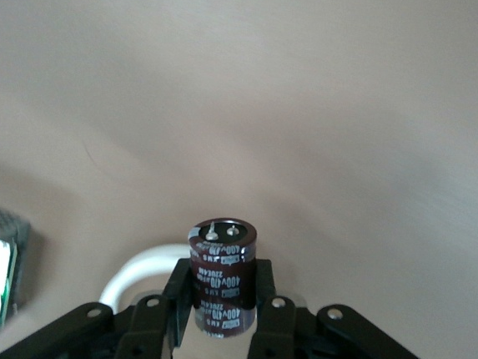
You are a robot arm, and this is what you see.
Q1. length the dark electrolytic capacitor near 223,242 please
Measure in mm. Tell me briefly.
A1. Roughly 52 millimeters at its longest.

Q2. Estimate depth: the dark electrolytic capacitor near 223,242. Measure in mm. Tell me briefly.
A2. Roughly 139 millimeters.

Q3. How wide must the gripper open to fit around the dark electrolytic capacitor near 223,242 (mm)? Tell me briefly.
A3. 27 millimeters or so.

